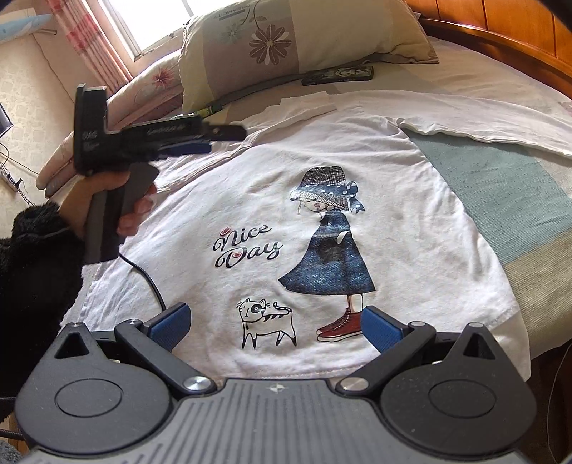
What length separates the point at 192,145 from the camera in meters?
0.223

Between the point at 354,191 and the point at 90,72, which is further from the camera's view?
the point at 90,72

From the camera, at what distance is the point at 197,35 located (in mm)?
540

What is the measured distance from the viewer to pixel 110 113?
808 mm

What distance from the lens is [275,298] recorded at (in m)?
0.210

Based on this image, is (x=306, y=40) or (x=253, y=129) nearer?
(x=253, y=129)

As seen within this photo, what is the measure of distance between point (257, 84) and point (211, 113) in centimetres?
14.0

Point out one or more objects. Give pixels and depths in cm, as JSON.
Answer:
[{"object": "pillow", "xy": [300, 39], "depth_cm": 48.2}, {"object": "dark case", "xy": [338, 75], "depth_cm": 48.8}]

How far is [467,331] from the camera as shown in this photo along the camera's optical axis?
0.240ft

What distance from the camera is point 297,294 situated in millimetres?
205

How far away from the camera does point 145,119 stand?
0.864 m

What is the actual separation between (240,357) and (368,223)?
6.05 inches

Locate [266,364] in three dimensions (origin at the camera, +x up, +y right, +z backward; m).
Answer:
(-0.085, -0.007, -0.178)

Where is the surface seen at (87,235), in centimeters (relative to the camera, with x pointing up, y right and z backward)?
(1.1, -20.0, -23.1)

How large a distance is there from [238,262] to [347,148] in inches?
7.40

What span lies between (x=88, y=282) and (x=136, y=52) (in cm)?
277.7

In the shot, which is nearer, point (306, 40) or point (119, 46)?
point (306, 40)

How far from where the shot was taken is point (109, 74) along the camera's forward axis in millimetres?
1825
